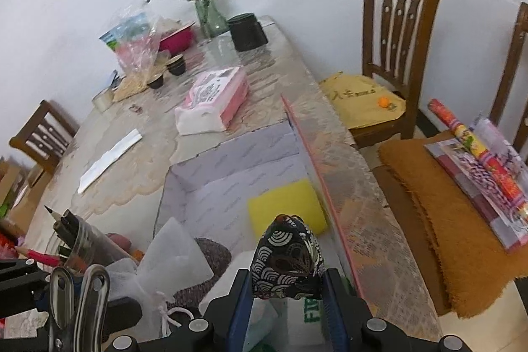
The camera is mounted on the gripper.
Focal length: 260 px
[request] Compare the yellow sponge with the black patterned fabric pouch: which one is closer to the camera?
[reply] the black patterned fabric pouch
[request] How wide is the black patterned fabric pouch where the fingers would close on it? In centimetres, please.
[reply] approximately 3.0 cm
